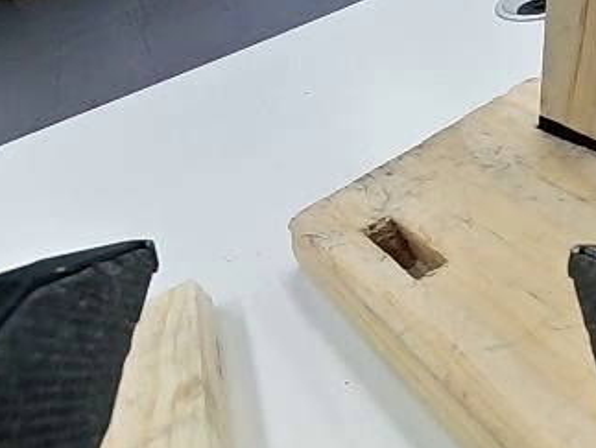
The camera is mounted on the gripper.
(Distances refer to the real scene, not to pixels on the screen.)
How far do you reckon point x=268, y=434 is from point x=192, y=139?
About 230 mm

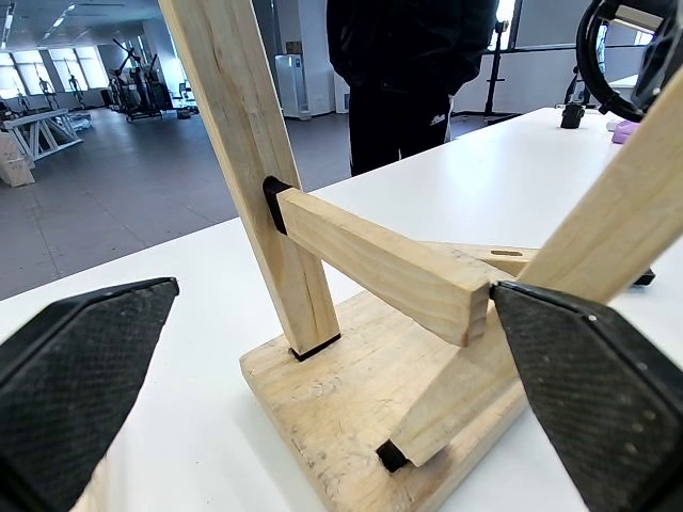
How far do you reckon point x=561, y=233 is from the crossbar at x=374, y=262?
About 60 mm

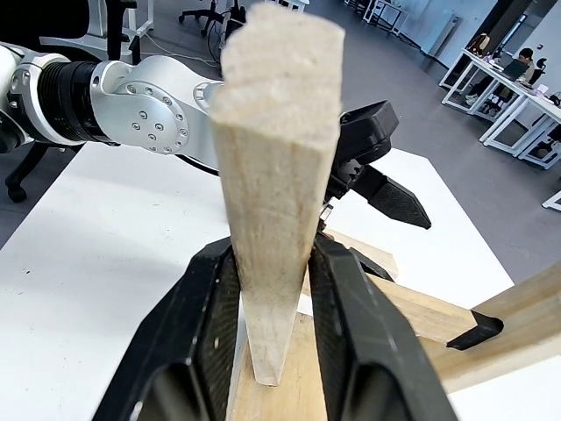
How far do you reckon point x=173, y=218 is from point x=136, y=85?
About 163 mm

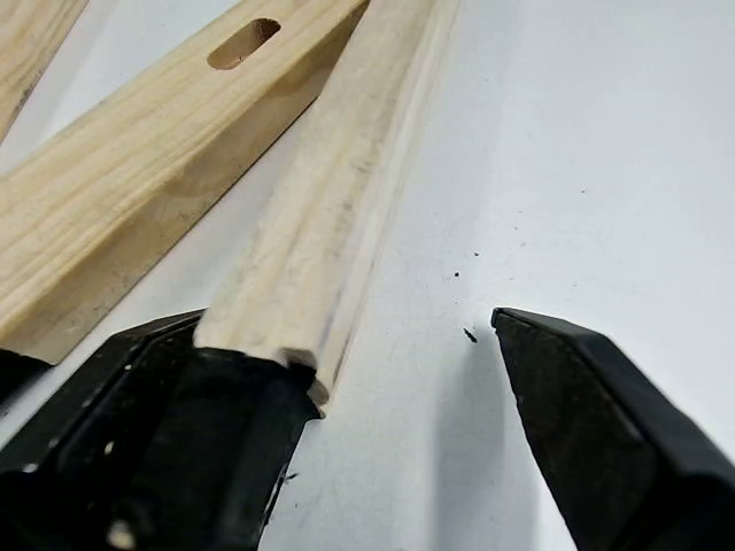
How far do you reckon the plain leg at x=334, y=218 is from point x=540, y=211?
About 83 mm

